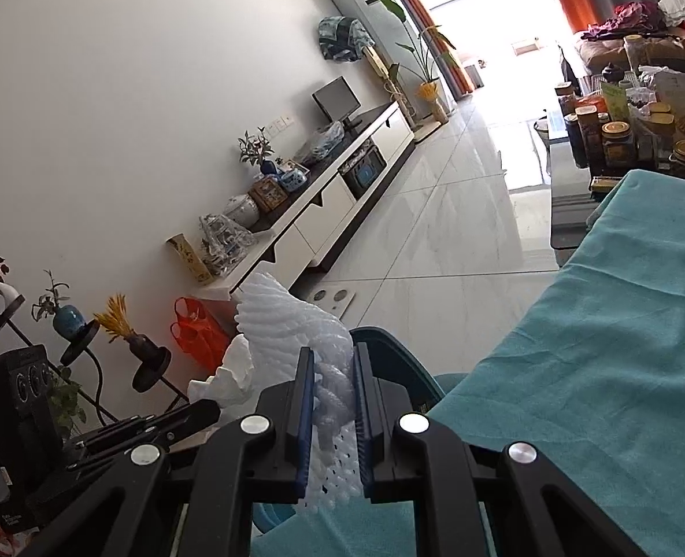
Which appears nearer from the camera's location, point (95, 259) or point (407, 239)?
point (95, 259)

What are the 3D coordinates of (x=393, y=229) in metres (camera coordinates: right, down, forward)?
(0.282, -0.265, 1.925)

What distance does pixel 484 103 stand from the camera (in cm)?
274.5

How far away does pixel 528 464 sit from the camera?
0.06 m

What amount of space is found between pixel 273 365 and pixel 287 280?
165.6cm

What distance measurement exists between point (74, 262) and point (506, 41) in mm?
4326

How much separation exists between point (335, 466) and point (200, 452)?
0.193 ft

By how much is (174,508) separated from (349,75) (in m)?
3.19

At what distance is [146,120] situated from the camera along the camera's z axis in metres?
1.54

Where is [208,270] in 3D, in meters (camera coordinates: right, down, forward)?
(-0.671, -0.036, 1.696)

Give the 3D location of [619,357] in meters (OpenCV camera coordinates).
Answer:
(0.159, 0.046, 0.154)

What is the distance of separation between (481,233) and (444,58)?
92.80 inches

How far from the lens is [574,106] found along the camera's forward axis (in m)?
0.89

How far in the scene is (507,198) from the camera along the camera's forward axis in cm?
158.7

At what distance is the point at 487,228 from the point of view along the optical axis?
4.937 feet

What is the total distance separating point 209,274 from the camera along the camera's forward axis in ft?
5.56

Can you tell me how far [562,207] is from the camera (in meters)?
0.72

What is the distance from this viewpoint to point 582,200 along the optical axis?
2.279 ft

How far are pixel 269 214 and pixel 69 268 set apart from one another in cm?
108.3

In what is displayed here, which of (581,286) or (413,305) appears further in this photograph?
(413,305)

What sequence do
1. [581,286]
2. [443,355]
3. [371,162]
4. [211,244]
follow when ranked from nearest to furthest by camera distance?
[581,286]
[443,355]
[211,244]
[371,162]

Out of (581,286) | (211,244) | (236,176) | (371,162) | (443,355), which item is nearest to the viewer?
(581,286)

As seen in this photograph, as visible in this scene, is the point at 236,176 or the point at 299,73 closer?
the point at 236,176
